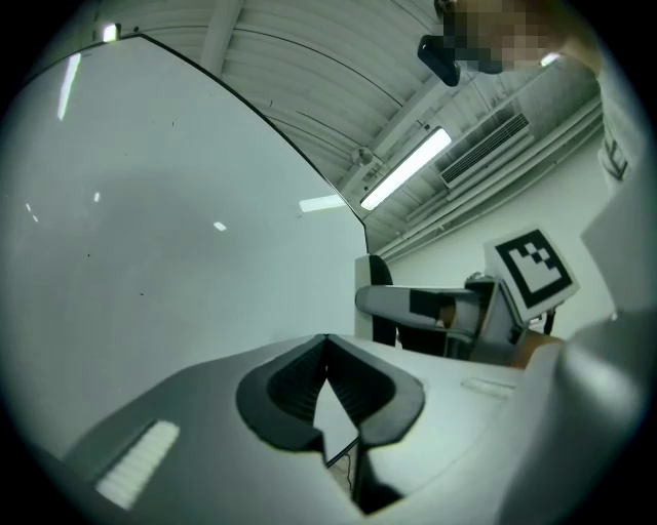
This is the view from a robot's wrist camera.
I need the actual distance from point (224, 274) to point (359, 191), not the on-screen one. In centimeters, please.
186.1
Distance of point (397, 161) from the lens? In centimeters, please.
135.5
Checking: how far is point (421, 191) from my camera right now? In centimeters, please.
165.8
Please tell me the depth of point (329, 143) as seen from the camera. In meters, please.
1.286
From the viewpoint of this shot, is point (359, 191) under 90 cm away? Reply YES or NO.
NO.
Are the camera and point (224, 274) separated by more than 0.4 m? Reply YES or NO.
NO.
